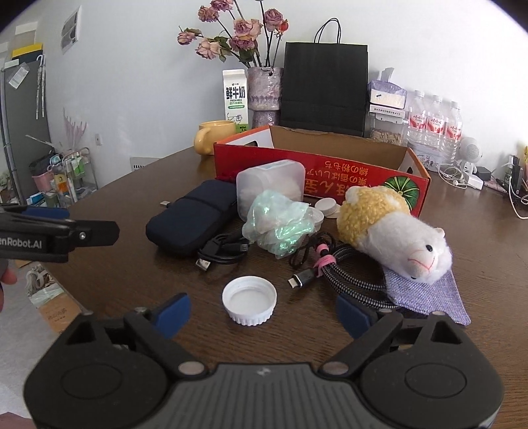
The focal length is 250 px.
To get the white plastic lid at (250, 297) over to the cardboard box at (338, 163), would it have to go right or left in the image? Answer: right
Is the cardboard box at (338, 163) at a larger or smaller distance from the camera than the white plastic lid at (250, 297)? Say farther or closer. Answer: farther
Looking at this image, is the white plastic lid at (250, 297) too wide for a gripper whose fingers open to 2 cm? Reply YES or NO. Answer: YES
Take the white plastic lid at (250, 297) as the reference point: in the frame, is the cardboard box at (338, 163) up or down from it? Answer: up
